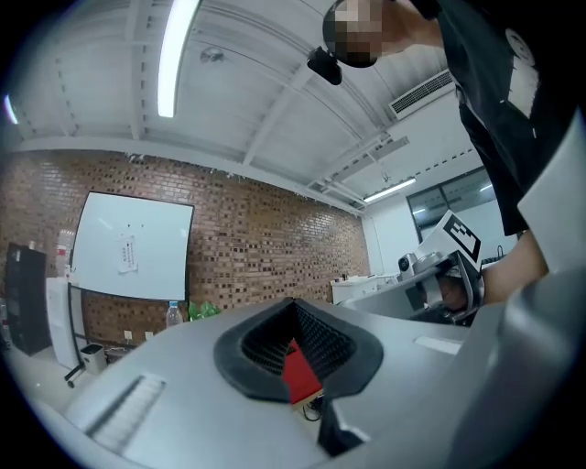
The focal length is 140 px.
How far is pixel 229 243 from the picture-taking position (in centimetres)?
163.9

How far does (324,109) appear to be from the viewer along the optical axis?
1.321m

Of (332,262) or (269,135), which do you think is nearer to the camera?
(269,135)

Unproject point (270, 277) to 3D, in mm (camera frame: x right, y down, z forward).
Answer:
(-313, 613, 1850)

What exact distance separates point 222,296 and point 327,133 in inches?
105.33

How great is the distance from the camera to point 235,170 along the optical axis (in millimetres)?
1932

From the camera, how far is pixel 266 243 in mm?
1959

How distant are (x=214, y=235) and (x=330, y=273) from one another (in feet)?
6.893

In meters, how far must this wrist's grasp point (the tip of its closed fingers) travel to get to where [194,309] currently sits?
0.672

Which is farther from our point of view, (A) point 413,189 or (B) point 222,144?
(A) point 413,189

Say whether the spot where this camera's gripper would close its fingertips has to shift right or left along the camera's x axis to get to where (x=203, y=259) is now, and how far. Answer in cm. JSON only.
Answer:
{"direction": "left", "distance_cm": 102.9}

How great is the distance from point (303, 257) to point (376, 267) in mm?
2550

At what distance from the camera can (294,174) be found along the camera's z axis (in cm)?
274.3

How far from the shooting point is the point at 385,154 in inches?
79.35

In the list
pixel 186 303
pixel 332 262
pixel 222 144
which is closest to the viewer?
pixel 186 303

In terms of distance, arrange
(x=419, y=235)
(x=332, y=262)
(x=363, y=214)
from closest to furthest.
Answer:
1. (x=332, y=262)
2. (x=419, y=235)
3. (x=363, y=214)

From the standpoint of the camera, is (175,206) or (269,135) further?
(269,135)

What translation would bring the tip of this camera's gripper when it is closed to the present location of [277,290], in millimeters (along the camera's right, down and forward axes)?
(-222, 763, 1742)

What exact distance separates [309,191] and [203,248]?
7.118ft

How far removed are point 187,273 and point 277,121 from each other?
2121mm

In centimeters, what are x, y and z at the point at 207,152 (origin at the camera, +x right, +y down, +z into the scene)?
(-141.5, -133.1, 187.7)

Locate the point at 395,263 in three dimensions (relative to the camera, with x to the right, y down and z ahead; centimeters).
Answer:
(273.2, 81.6, 317.1)

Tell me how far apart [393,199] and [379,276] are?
7.445ft

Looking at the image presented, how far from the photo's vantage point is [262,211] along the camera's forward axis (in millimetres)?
2064

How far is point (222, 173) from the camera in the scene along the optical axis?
1816mm

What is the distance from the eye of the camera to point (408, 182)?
2402mm

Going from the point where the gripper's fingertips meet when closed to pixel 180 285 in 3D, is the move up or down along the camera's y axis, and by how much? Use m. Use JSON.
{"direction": "down", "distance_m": 0.410}
